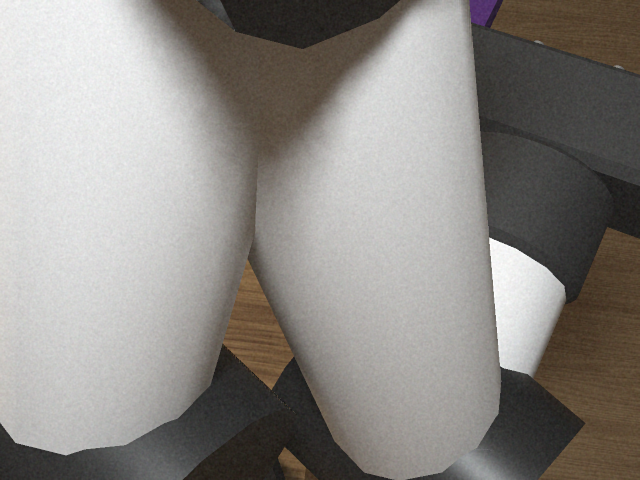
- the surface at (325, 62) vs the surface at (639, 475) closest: the surface at (325, 62)
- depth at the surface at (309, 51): 15.8 cm
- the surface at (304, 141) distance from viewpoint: 17.7 cm
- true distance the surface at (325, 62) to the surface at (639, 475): 121.7 cm
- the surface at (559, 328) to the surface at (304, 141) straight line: 122.4 cm
